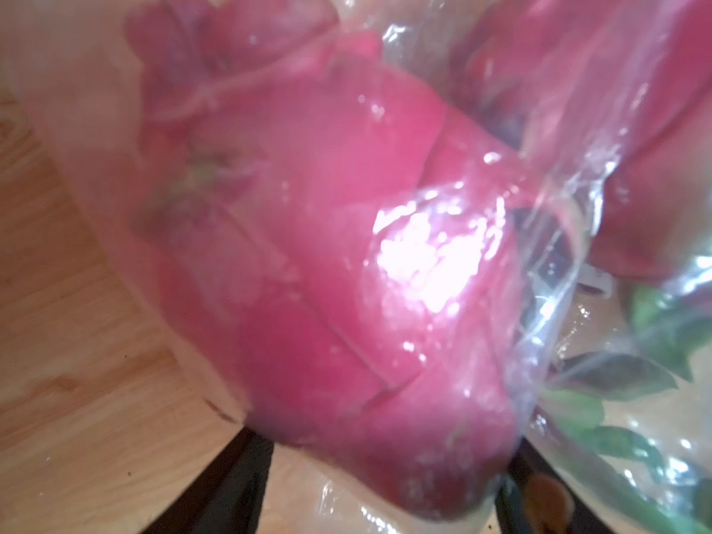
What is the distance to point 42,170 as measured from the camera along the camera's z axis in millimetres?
149

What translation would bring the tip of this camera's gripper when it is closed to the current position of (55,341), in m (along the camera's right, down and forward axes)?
(-0.146, -0.016, 0.054)

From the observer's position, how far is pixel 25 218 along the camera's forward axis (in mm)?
149

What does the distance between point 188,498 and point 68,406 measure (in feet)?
0.42

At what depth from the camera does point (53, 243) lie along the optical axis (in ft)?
0.49

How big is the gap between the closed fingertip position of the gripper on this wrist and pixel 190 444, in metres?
0.11

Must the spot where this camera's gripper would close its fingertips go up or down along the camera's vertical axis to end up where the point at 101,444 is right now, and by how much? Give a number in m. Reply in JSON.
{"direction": "down", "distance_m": 0.030}

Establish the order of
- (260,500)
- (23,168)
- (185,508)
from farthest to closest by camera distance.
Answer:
(23,168), (260,500), (185,508)

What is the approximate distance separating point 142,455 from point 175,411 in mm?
24

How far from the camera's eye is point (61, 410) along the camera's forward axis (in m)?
0.15

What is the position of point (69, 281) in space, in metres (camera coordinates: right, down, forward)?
(-0.134, 0.006, 0.150)

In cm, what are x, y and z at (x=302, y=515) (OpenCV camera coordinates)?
(-2.6, 11.8, 15.7)

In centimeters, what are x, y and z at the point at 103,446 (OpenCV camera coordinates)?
(-11.8, 7.9, 15.1)

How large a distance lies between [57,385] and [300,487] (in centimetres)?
12.3

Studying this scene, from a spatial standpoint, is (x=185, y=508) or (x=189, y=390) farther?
(x=189, y=390)

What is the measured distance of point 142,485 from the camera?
152mm

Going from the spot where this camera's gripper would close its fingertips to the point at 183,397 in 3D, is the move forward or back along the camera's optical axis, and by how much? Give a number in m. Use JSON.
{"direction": "forward", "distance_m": 0.057}

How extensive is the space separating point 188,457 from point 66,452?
0.05 meters

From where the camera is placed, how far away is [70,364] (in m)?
0.15

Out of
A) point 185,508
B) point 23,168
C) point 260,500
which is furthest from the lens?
point 23,168

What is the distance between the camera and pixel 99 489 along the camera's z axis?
0.15 m

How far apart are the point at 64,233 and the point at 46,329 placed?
4.3 centimetres

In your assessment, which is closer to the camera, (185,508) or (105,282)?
(185,508)

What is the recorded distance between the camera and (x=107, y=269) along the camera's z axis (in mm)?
151

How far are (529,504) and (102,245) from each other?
19.0cm

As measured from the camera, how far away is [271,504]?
6.14 inches

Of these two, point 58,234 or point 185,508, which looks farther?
point 58,234
